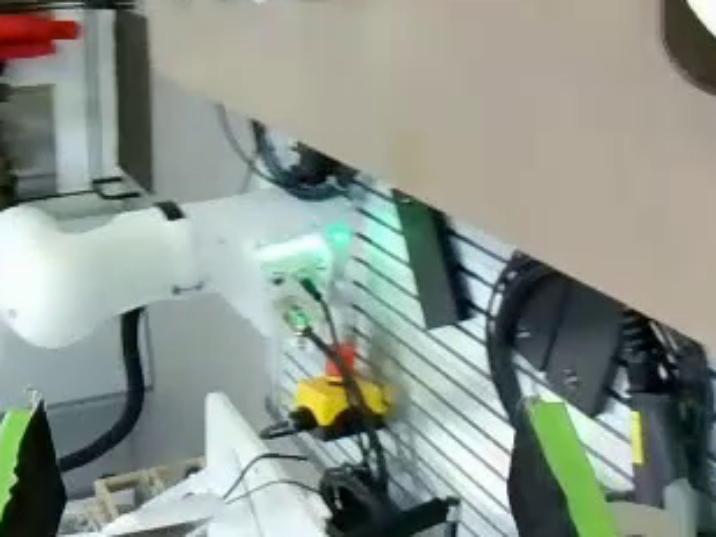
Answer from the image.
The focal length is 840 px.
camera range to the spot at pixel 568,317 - 67 cm
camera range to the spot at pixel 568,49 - 44 cm
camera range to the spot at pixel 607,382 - 65 cm
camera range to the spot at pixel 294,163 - 98 cm
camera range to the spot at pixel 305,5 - 68 cm
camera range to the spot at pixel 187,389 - 454 cm
